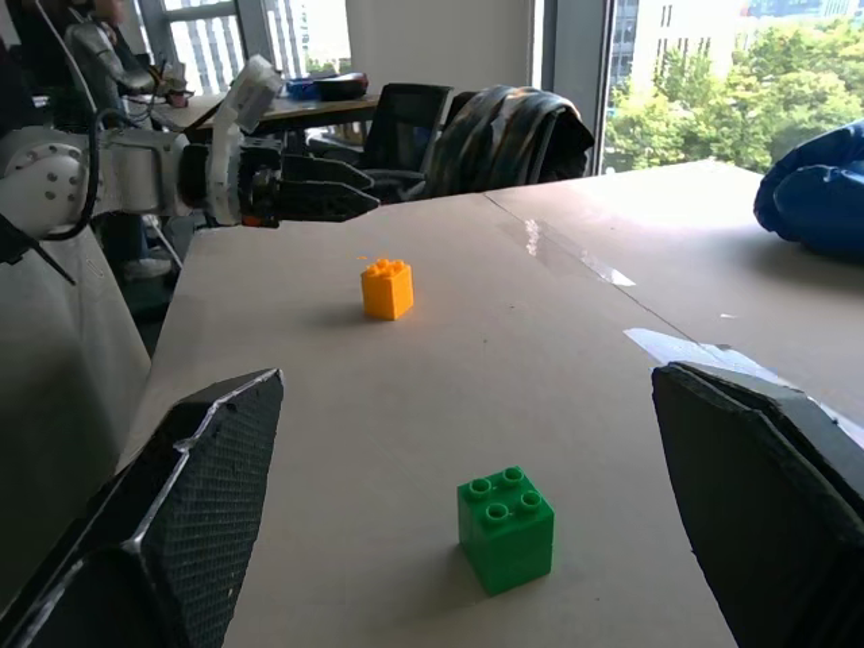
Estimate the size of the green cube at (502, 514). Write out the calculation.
Physical size ≈ 4.8 cm
Opposite edges: (487, 477), (529, 581)
Size in pixels = sqrt((529 - 487)^2 + (581 - 477)^2) = 112 px
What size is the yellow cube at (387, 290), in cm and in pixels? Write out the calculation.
Physical size ≈ 4.9 cm
Opposite edges: (387, 259), (387, 319)
Size in pixels = 319 - 259 = 60 px
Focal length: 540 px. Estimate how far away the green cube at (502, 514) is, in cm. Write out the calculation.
Depth = focal length * physical size / size in pixels = 540 * 4.8 / 112 = 23.1 cm
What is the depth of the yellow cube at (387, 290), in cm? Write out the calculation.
Depth = focal length * physical size / size in pixels = 540 * 4.9 / 60 = 44.1 cm
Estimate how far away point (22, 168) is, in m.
0.34
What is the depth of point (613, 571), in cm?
23.3
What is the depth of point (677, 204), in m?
0.67
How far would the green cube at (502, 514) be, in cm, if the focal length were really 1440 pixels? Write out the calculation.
Depth = focal length * physical size / size in pixels = 1440 * 4.8 / 112 = 61.7 cm
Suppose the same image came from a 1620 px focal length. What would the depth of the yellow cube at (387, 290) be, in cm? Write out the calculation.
Depth = focal length * physical size / size in pixels = 1620 * 4.9 / 60 = 132.3 cm
